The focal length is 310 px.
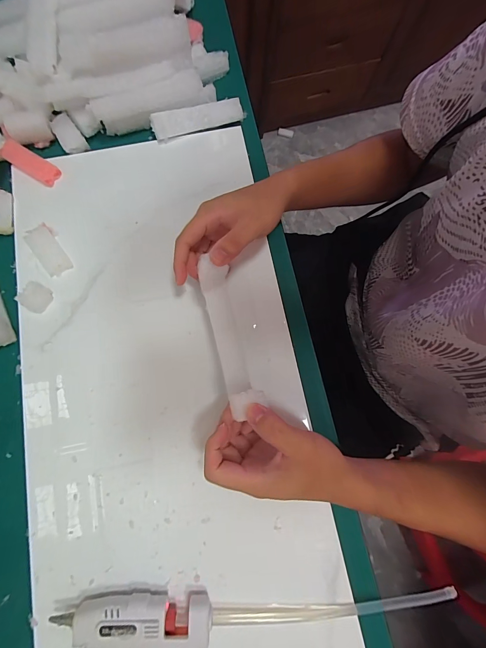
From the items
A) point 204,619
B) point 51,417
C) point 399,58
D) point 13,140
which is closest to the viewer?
point 204,619

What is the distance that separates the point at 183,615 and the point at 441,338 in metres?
0.340

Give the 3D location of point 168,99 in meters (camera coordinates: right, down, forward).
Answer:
(-0.093, -0.279, 0.361)

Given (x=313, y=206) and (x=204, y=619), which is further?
(x=313, y=206)

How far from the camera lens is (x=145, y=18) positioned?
328mm

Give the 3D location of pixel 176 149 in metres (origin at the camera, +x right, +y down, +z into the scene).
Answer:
(-0.086, -0.226, 0.379)

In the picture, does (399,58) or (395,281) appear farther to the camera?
(399,58)

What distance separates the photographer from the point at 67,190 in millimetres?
363

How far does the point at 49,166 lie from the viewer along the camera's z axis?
357mm

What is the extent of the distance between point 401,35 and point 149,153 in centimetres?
102.5

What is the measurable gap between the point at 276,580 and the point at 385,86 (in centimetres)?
143.8

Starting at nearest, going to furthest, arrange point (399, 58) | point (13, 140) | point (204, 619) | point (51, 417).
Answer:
1. point (204, 619)
2. point (51, 417)
3. point (13, 140)
4. point (399, 58)

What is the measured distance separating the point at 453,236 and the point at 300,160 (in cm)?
106.9

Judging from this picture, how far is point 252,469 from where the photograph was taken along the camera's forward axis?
26.1 cm

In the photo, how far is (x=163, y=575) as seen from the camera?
307 millimetres

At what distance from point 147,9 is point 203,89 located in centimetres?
9.6

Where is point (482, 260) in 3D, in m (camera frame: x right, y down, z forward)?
(0.189, -0.052, 0.248)

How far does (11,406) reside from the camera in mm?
332

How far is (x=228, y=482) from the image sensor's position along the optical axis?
25.9 centimetres

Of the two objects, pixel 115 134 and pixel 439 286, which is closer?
pixel 439 286

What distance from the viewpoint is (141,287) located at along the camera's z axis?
354 millimetres

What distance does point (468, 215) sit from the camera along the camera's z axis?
0.251m

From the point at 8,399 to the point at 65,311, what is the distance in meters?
0.114
